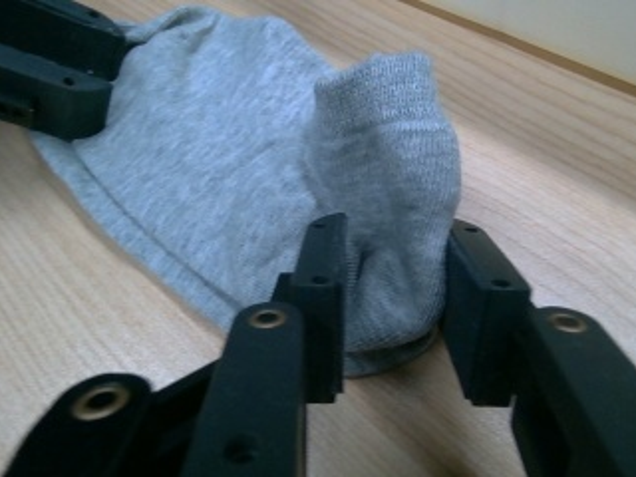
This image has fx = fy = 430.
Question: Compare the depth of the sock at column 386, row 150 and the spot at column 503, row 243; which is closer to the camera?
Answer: the sock at column 386, row 150

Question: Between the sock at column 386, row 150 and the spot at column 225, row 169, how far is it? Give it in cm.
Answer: approximately 5.6 centimeters

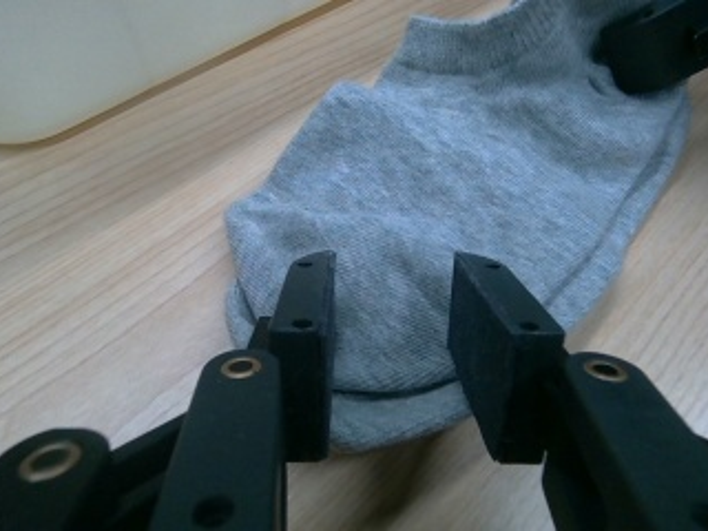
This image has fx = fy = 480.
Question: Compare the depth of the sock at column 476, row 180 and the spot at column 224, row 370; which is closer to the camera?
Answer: the spot at column 224, row 370

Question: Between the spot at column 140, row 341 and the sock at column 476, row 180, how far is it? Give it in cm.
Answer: approximately 9.4 centimeters

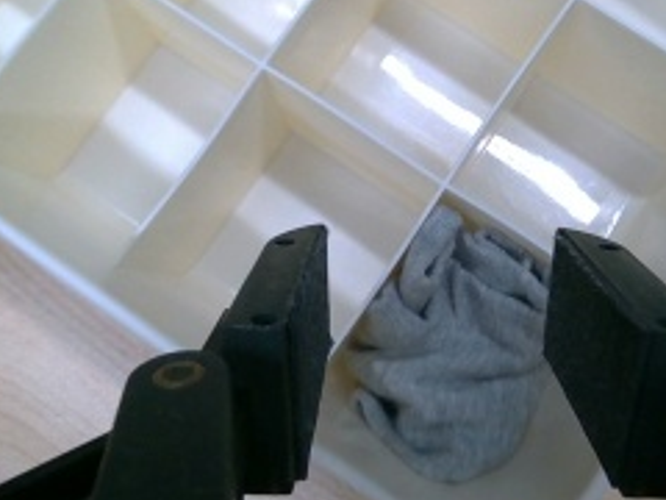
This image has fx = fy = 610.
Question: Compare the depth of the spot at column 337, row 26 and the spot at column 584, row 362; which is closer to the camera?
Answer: the spot at column 584, row 362

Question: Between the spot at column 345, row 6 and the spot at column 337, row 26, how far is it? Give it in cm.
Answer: approximately 0.6 centimeters

